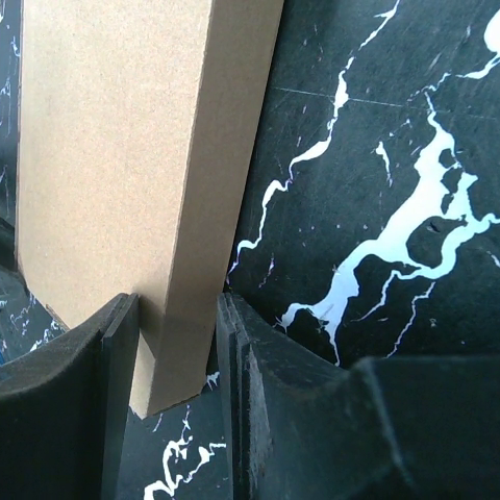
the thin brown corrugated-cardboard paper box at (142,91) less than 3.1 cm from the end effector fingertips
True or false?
false
